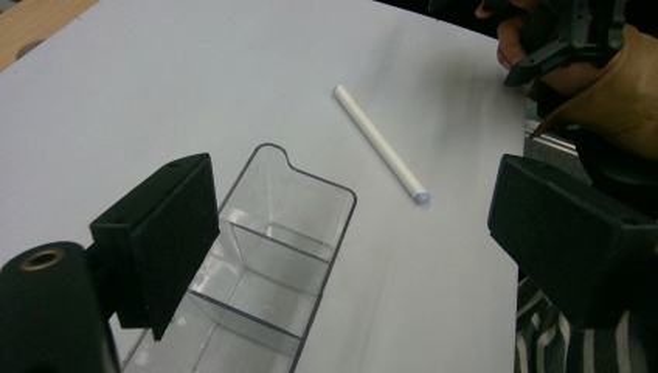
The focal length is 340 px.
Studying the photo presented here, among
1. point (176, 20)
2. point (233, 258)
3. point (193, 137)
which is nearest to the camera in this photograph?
point (233, 258)

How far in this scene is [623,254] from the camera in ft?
0.213

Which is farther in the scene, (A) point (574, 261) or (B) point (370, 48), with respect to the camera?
(B) point (370, 48)

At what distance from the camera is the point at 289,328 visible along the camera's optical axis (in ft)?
0.781

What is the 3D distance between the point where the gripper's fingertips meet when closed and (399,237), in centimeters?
18.2

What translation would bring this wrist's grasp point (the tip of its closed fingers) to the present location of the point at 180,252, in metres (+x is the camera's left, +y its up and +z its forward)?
(0.046, -0.014, -0.030)

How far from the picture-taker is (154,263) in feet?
0.235

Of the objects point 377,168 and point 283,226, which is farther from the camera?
point 377,168

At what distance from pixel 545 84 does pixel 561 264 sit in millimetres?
351

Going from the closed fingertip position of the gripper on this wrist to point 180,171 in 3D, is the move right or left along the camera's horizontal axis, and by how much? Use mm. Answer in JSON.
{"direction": "left", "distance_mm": 48}

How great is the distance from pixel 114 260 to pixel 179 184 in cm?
2.2

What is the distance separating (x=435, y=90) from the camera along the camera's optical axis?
0.375m

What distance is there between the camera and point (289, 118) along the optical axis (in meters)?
0.336

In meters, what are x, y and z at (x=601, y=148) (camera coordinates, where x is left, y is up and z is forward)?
(-0.294, 0.041, 0.361)

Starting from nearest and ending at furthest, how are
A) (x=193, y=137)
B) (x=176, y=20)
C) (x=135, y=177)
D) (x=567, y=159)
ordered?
(x=135, y=177) < (x=193, y=137) < (x=176, y=20) < (x=567, y=159)

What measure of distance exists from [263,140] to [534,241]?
0.878 feet

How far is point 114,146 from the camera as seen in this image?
0.982 feet

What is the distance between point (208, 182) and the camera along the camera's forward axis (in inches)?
3.76

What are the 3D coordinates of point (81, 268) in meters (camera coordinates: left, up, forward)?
(0.045, -0.015, 0.061)

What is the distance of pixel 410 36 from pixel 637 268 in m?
0.408

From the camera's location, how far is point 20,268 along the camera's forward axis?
0.201ft

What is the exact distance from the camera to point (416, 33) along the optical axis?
42.3cm

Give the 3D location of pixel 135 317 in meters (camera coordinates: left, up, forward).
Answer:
(0.041, -0.028, 0.071)

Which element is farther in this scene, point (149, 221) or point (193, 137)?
point (193, 137)

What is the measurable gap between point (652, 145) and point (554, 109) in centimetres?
9.2

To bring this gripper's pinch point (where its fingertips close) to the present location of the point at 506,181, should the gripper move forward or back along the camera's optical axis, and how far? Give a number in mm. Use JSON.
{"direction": "back", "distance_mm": 19}

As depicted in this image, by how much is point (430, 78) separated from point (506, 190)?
1.059 ft
